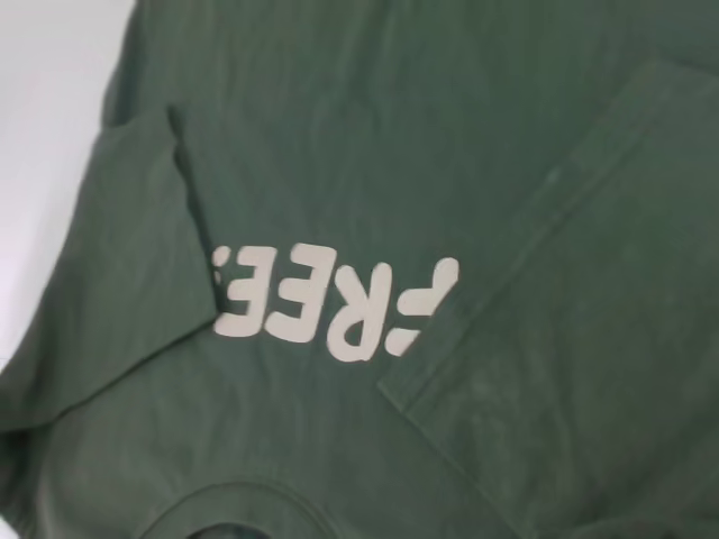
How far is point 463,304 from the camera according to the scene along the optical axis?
31.0cm

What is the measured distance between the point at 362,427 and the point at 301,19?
10.87 inches

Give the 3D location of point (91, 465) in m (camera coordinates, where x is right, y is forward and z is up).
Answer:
(-0.168, 0.421, -0.118)

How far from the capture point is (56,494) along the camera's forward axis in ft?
1.406

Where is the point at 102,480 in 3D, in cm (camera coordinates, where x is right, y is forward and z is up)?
(-15.7, 41.0, -12.4)

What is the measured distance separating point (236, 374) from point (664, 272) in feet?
0.740

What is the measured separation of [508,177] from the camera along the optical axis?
319 mm

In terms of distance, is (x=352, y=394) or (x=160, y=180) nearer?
(x=352, y=394)

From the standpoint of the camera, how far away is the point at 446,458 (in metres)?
0.289

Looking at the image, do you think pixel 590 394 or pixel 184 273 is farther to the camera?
pixel 184 273

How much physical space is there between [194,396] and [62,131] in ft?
1.060

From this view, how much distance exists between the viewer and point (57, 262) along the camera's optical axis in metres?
0.520

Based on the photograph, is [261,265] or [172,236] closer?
[261,265]

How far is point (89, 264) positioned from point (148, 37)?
199 millimetres

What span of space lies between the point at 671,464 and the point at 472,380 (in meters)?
0.085

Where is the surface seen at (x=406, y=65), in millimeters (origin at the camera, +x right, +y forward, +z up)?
(22, 382, 116)

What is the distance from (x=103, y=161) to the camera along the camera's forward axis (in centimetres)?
49.8

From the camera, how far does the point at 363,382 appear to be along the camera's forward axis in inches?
12.88

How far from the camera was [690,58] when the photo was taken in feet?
0.948

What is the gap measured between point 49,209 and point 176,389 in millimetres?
248

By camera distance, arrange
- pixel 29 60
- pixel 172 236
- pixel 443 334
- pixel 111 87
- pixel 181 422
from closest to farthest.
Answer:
1. pixel 443 334
2. pixel 181 422
3. pixel 172 236
4. pixel 111 87
5. pixel 29 60

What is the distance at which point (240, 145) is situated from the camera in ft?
1.451

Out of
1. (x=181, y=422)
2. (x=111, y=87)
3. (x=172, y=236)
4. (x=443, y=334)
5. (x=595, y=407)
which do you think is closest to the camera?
(x=595, y=407)
